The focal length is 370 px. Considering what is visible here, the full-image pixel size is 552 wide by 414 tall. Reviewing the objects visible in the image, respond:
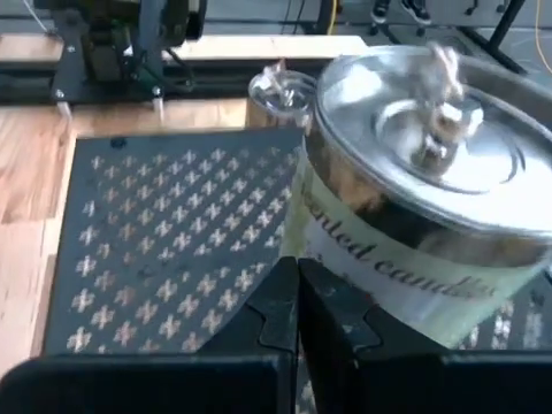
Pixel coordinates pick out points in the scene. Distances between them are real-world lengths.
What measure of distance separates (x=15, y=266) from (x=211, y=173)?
21.1 cm

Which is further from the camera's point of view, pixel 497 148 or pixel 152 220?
pixel 152 220

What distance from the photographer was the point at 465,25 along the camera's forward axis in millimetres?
3058

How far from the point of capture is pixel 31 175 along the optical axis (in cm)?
36.0

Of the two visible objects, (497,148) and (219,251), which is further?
(219,251)

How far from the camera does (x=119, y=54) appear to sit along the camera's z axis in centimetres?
42.3

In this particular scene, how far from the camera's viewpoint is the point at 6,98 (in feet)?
1.372

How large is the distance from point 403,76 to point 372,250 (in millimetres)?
54

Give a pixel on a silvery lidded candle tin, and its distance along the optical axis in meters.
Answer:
(444, 173), 0.087 meters

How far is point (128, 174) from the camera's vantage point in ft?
0.620

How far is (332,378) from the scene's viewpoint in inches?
2.78

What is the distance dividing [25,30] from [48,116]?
229 millimetres

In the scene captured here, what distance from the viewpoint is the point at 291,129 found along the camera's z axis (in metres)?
0.232

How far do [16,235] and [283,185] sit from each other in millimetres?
256

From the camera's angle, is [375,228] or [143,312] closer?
[375,228]

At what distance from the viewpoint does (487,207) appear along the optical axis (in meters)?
0.080

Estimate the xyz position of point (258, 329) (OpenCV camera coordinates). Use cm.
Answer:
(-0.3, 2.1, 6.4)

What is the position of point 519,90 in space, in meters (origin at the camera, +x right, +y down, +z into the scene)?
(0.069, -0.033, 0.106)
